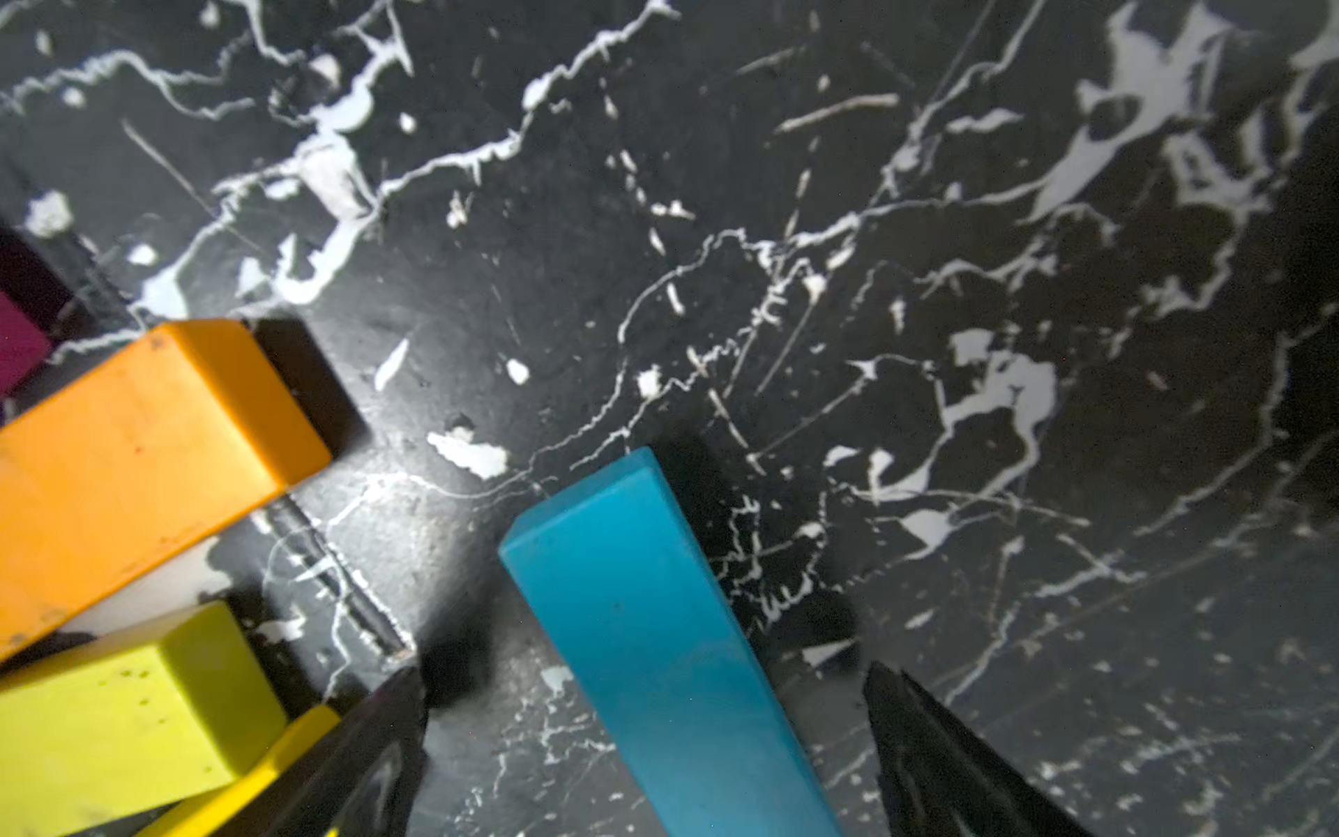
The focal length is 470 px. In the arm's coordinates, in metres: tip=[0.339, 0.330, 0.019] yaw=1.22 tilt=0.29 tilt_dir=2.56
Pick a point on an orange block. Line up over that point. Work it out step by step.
Orange block: at (144, 464)
Where the gripper would land: (653, 691)
Offset right in the image ≈ -0.082 m
Offset up in the image ≈ 0.047 m
Image right, in the arm's axes = (cos(yaw), sin(yaw)) = (cos(1.22), sin(1.22)) = (0.344, 0.939)
Image up, in the arm's axes = (-sin(yaw), cos(yaw)) = (-0.939, 0.344)
Move = offset right × image right + offset up × image up = -0.082 × (0.344, 0.939) + 0.047 × (-0.939, 0.344) = (-0.072, -0.061) m
Goal = tip + move = (0.339, 0.330) + (-0.072, -0.061) = (0.267, 0.269) m
Distance to move = √((-0.072)² + (-0.061)²) = 0.094 m
Lined up before moving (within 0.02 m)? 0.094 ≥ 0.02, so no
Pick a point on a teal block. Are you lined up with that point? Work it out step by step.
Teal block: at (651, 639)
Where the gripper would land: (653, 691)
Offset right in the image ≈ -0.001 m
Offset up in the image ≈ 0.018 m
Image right, in the arm's axes = (cos(yaw), sin(yaw)) = (cos(1.22), sin(1.22)) = (0.344, 0.939)
Image up, in the arm's axes = (-sin(yaw), cos(yaw)) = (-0.939, 0.344)
Move = offset right × image right + offset up × image up = -0.001 × (0.344, 0.939) + 0.018 × (-0.939, 0.344) = (-0.017, 0.005) m
Goal = tip + move = (0.339, 0.330) + (-0.017, 0.005) = (0.322, 0.335) m
Distance to move = √((-0.017)² + 0.005²) = 0.018 m
Lined up (within 0.02 m)? 0.018 < 0.02, so yes
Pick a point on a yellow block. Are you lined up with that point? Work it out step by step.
Yellow block: at (123, 715)
Where the gripper would land: (653, 691)
Offset right in the image ≈ -0.094 m
Offset up in the image ≈ 0.004 m
Image right, in the arm's axes = (cos(yaw), sin(yaw)) = (cos(1.22), sin(1.22)) = (0.344, 0.939)
Image up, in the arm's axes = (-sin(yaw), cos(yaw)) = (-0.939, 0.344)
Move = offset right × image right + offset up × image up = -0.094 × (0.344, 0.939) + 0.004 × (-0.939, 0.344) = (-0.036, -0.087) m
Goal = tip + move = (0.339, 0.330) + (-0.036, -0.087) = (0.303, 0.243) m
Distance to move = √((-0.036)² + (-0.087)²) = 0.094 m
Lined up (within 0.02 m)? 0.094 ≥ 0.02, so no
